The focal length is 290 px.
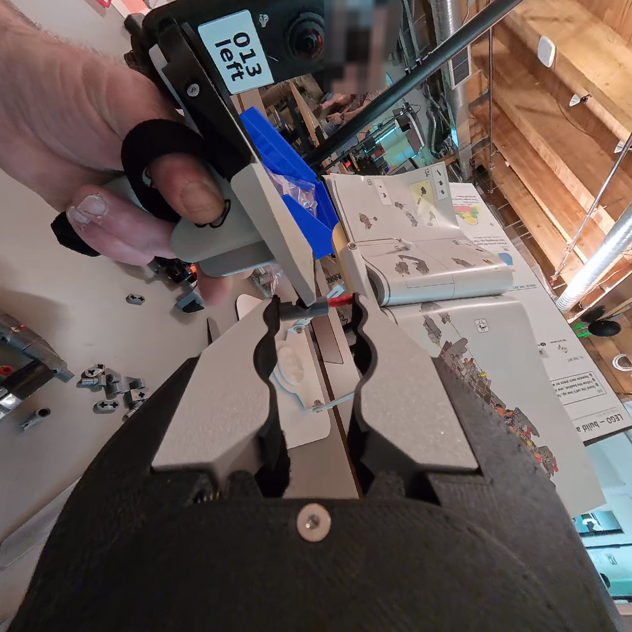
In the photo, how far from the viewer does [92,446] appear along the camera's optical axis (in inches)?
7.93

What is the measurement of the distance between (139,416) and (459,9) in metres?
6.294

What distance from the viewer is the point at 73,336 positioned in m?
0.223

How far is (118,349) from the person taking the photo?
0.808ft

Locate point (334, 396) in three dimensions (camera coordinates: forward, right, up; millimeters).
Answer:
(540, 35, -154)

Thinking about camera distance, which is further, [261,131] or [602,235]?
[602,235]

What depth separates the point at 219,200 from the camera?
0.133m

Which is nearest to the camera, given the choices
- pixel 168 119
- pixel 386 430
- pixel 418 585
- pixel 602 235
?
pixel 418 585

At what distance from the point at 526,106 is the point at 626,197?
79.17 inches

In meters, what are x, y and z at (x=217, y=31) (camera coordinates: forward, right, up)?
(0.161, -0.054, 0.154)

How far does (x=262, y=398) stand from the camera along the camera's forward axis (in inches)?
3.02

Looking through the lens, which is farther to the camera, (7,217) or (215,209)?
(7,217)

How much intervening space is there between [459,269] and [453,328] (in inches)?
3.18

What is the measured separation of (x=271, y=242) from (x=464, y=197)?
503 millimetres

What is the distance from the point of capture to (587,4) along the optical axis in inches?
120.54

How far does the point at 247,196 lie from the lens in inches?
4.94

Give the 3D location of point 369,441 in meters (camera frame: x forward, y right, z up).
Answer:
(0.069, 0.013, -0.031)

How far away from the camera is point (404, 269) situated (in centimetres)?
35.1

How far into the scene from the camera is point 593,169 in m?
3.730

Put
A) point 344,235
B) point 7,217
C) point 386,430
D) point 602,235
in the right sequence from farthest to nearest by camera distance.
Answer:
point 602,235
point 344,235
point 7,217
point 386,430

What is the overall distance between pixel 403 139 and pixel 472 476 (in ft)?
19.753

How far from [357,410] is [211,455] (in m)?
0.037
